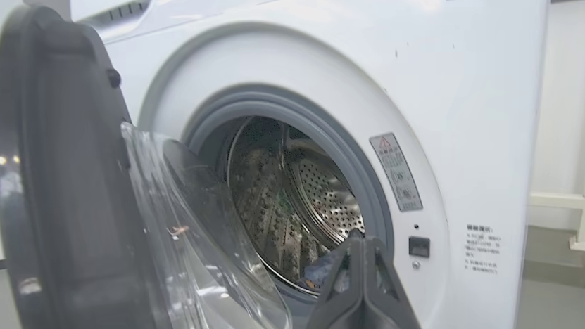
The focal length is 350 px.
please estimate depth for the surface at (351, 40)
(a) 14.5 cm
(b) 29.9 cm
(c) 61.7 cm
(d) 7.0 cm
(b)
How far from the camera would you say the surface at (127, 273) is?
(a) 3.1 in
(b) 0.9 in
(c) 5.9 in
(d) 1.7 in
(c)
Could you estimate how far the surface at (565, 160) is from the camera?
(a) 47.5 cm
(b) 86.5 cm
(b)
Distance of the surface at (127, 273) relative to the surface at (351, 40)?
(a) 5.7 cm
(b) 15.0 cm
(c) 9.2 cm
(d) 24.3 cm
(d)
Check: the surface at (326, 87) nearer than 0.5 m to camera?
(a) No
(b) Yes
(b)
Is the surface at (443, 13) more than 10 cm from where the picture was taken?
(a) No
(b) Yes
(b)
